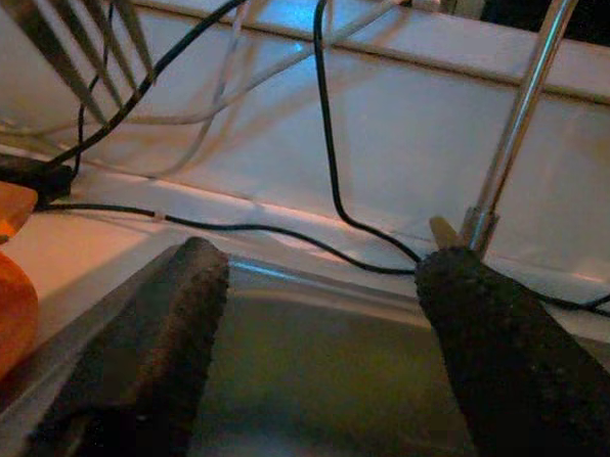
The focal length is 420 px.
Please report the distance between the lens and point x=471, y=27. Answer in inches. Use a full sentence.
Looking through the camera, point x=471, y=27 is about 13.3 inches away.

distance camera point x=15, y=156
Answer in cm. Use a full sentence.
The distance from the camera to point x=15, y=156 is 42.2 centimetres.

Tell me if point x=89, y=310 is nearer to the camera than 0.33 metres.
yes

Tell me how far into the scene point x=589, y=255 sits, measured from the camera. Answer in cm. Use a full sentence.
The distance between the lens and point x=589, y=255 is 41.8 centimetres.

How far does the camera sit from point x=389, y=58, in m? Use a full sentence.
The distance from the camera to point x=389, y=58 is 0.369 metres.

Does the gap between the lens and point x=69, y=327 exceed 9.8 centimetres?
yes

